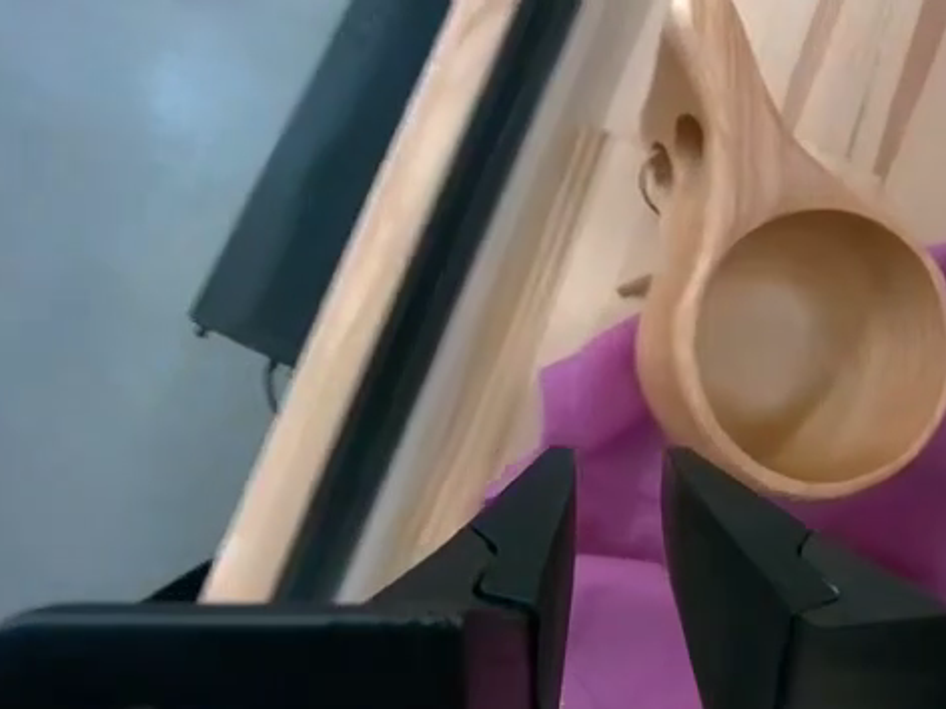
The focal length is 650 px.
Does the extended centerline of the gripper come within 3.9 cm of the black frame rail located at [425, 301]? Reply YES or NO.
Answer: NO
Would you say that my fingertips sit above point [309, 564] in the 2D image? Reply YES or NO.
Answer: YES
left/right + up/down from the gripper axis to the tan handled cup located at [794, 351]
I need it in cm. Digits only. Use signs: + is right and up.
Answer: [7.2, -2.1]
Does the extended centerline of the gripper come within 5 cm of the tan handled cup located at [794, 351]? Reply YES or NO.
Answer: NO
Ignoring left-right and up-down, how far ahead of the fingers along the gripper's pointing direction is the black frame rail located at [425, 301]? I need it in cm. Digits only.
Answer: 12.8
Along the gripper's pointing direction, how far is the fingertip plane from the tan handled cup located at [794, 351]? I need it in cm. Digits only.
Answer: 13.0
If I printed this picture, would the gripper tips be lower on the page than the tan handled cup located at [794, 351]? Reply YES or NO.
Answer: YES
